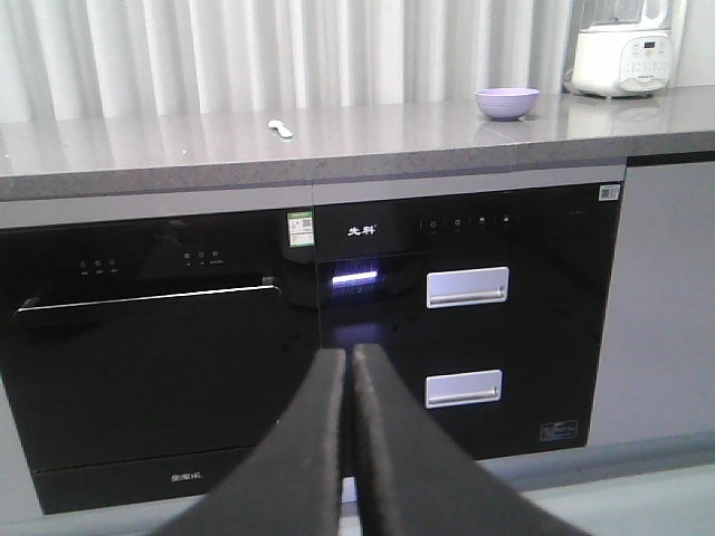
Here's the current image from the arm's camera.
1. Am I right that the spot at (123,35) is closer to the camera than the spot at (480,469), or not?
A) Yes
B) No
B
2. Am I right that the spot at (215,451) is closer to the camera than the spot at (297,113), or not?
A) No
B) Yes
B
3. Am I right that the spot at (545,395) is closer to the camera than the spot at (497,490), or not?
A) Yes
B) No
B
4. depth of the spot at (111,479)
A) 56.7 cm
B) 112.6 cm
B
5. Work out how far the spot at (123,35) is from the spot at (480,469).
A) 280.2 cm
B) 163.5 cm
B
